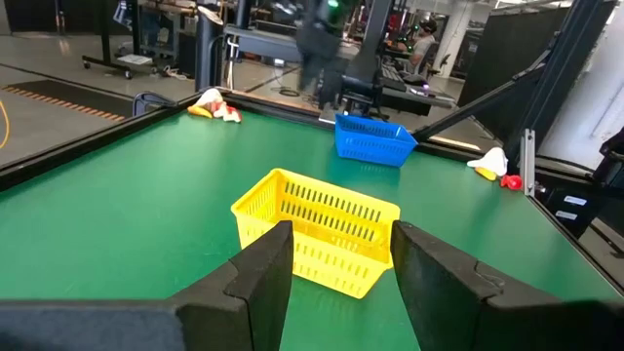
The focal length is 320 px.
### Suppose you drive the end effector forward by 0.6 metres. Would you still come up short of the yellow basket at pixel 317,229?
no

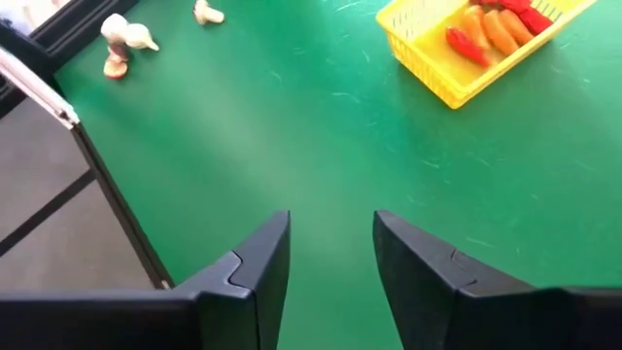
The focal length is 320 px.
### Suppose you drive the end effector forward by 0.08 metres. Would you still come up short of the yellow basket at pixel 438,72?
yes

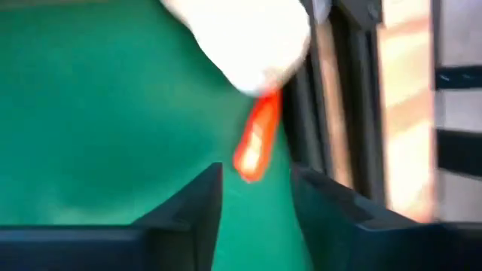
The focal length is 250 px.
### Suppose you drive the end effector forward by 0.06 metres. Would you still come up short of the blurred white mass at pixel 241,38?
no

